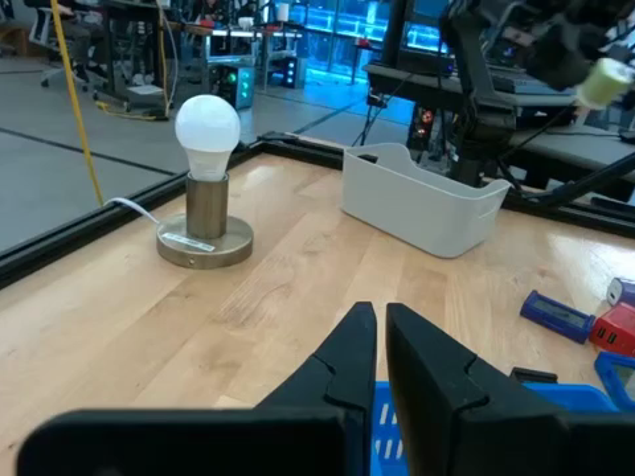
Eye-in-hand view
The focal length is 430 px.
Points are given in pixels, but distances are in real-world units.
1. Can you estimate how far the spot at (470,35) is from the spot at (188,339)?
About 27.2 inches.
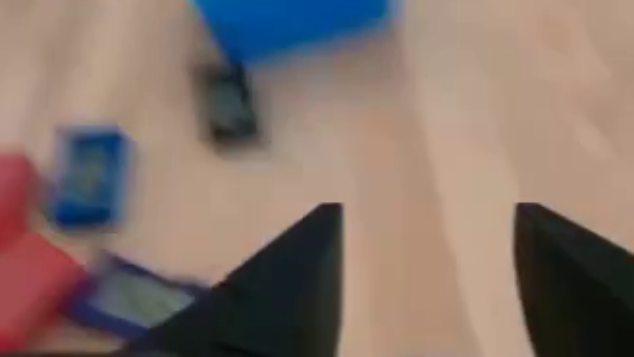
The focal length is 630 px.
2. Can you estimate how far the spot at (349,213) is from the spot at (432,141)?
About 2.9 inches.
